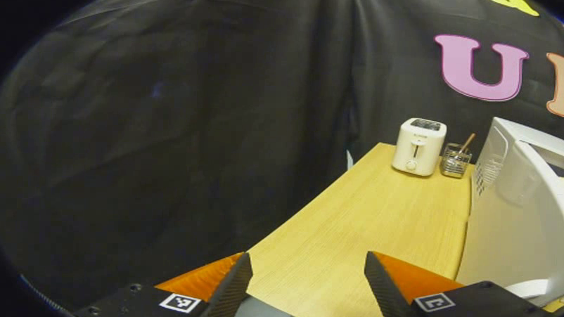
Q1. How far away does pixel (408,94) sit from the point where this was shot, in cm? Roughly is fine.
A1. I'd estimate 67 cm.

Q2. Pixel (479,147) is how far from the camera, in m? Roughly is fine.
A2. Estimated at 0.55 m.

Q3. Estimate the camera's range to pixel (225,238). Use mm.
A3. Maybe 537 mm.

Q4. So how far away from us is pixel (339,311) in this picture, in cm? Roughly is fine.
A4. I'd estimate 22 cm.

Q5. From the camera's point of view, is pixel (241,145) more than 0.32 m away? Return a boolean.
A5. True

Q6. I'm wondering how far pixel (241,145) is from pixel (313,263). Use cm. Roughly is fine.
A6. Around 33 cm.

